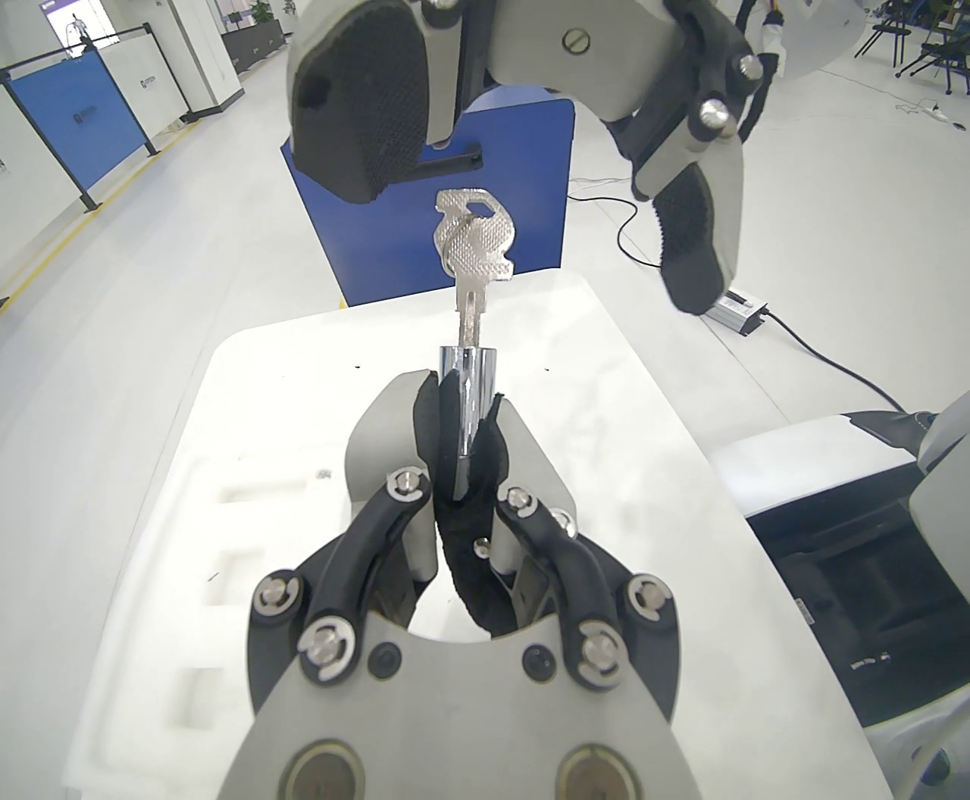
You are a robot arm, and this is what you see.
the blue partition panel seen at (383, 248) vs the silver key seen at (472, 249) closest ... the silver key
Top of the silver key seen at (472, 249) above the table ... 28.6 centimetres
